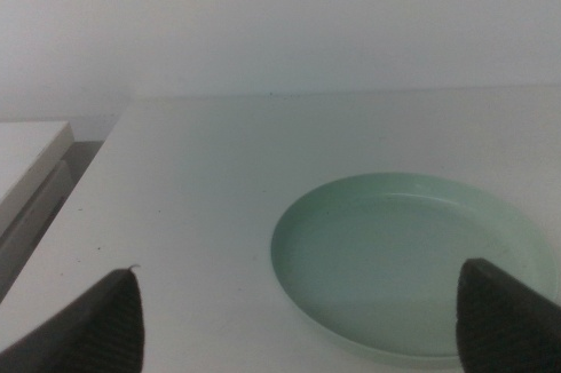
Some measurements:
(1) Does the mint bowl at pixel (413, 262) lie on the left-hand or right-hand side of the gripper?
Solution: right
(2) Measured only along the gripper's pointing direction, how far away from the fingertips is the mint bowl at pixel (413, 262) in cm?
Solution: 22.1 cm
